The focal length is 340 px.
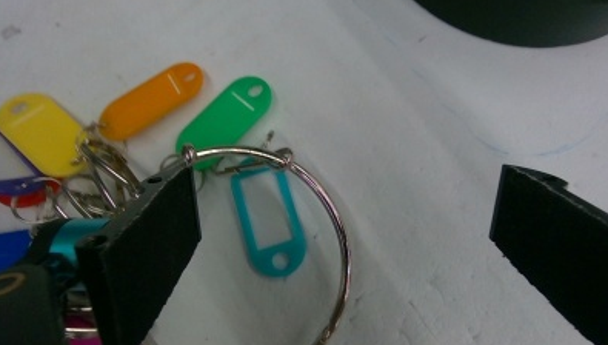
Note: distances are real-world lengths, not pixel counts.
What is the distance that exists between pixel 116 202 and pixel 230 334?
2.67 inches

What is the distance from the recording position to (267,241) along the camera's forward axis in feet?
0.430

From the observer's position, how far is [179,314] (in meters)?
0.126

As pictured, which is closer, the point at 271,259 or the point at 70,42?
the point at 271,259

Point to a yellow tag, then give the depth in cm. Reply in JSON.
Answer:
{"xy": [36, 134], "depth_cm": 13.7}

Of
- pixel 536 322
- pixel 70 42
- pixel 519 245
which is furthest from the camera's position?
pixel 70 42

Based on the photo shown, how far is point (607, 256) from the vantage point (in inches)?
2.49

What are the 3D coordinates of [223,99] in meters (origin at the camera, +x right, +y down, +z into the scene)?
(-0.034, -0.031, 0.141)

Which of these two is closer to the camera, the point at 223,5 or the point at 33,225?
the point at 33,225

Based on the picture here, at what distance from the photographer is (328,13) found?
152 millimetres

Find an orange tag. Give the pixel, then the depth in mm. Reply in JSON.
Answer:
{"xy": [148, 99], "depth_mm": 138}

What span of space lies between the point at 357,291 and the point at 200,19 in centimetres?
13.6

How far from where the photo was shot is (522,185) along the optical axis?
8.4cm

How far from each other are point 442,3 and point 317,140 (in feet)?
0.271

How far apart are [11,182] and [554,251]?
0.184 m

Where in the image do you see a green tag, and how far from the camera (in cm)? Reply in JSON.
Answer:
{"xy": [225, 117], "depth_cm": 13.9}

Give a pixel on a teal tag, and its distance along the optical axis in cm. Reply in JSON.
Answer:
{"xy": [263, 230], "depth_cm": 13.2}

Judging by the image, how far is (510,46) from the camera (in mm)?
148

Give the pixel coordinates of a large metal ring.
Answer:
[327,214]

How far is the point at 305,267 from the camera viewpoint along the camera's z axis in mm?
129

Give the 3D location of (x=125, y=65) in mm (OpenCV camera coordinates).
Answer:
(-79, -47, 148)

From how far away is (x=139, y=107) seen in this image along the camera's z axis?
138 millimetres
